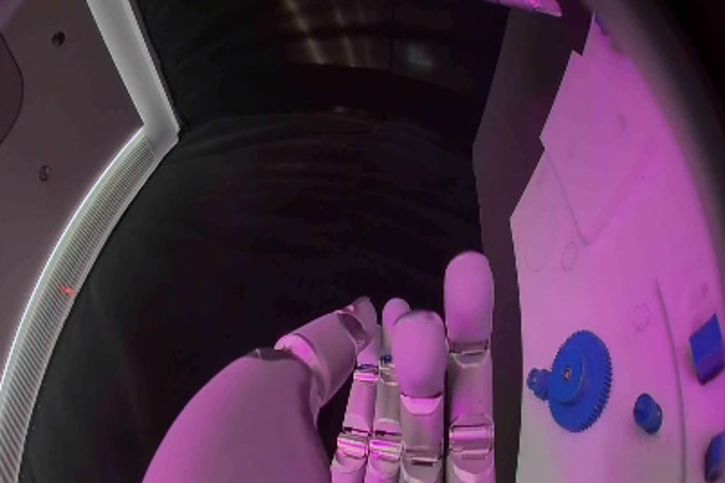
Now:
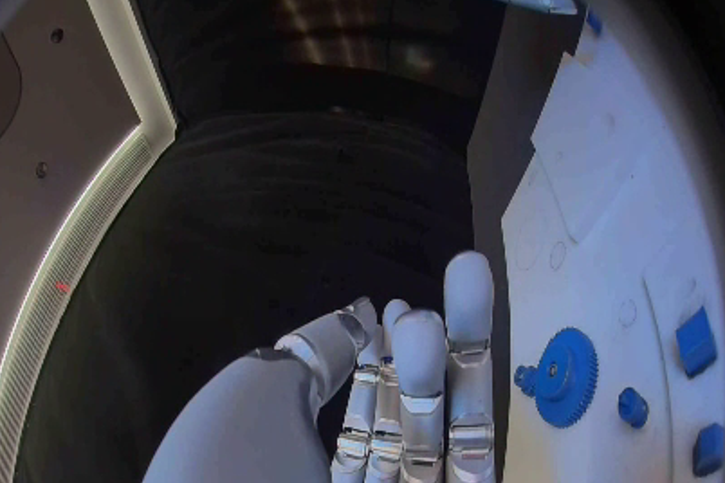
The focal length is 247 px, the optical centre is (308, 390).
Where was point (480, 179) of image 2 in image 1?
[486, 178]
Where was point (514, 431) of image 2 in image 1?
[527, 434]
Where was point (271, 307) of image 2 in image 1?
[275, 308]
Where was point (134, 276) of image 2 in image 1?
[137, 278]
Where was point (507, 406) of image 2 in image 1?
[519, 408]
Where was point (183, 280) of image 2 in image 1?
[186, 282]
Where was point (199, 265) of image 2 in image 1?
[202, 267]
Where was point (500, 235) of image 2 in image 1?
[509, 235]
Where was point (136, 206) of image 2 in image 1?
[138, 208]
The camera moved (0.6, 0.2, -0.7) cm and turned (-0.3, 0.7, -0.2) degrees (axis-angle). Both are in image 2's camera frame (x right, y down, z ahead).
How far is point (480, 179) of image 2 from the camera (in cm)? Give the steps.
In image 1: (486, 178)
Lens distortion: too large to triangulate
Depth: about 33.9 cm
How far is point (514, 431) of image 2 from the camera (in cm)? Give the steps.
In image 1: (527, 434)
Lens distortion: too large to triangulate
Depth: about 18.3 cm
